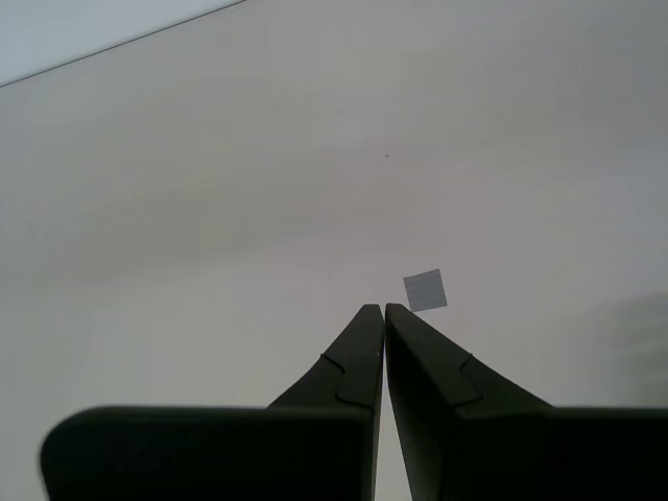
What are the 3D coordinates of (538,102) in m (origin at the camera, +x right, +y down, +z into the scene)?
(0.122, -0.094, 0.253)

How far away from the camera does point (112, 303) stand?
0.304 meters

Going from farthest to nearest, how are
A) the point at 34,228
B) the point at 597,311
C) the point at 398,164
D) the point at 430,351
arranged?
the point at 34,228, the point at 398,164, the point at 597,311, the point at 430,351

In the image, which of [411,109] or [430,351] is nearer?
[430,351]

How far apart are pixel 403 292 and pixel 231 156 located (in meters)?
0.161

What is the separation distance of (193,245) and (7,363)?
7.13 inches

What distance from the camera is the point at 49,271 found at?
0.324 m

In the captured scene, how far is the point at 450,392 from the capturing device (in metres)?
0.060

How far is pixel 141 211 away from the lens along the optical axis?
312mm

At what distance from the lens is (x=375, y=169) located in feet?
0.891

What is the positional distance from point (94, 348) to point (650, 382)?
0.357 metres

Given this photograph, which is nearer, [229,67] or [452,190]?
[452,190]

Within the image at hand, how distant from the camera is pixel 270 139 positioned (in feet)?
0.969

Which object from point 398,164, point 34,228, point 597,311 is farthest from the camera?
point 34,228

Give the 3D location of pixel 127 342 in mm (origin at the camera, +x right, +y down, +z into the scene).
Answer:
(-155, 64, 294)

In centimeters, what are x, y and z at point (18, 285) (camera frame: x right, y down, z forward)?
(-26.3, 2.6, 32.8)

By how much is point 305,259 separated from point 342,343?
19.6cm

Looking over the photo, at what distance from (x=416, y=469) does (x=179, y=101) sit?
0.327 m

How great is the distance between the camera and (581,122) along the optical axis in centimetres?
24.5

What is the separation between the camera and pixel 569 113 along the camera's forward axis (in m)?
0.247

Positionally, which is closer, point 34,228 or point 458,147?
point 458,147

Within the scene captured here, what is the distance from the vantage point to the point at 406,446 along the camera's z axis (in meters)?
0.081

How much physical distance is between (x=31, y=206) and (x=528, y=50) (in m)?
0.399
